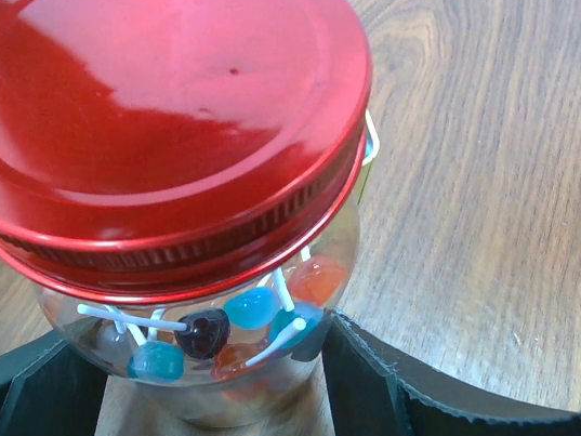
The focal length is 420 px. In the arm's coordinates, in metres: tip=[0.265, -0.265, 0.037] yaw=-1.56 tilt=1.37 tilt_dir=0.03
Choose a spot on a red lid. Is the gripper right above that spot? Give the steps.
Red lid: pixel (146, 142)
Spot straight below the gripper: (218, 317)
Offset right in the picture ≈ 0.006 m (as if seen from straight overhead; perspective puts the point's pixel left of the landing spot)
Offset up in the picture ≈ -0.015 m (as if seen from straight overhead; perspective puts the point's pixel above the landing spot)
Picture right, in the arm's axes = (cos(yaw), sin(yaw)) = (cos(-1.56), sin(-1.56)) = (0.011, -1.000)
Picture up, in the arm's axes = (-sin(yaw), cos(yaw)) = (1.000, 0.011)
Move = offset right × picture right + offset up × picture up = 0.006 × (0.011, -1.000) + (-0.015) × (1.000, 0.011) = (-0.015, -0.006) m
New position = tip + move = (0.265, -0.265) + (-0.015, -0.006) = (0.250, -0.271) m
Length of the move = √((-0.015)² + (-0.006)²) = 0.016 m
Lined up (within 0.02 m)? 0.016 < 0.02, so yes
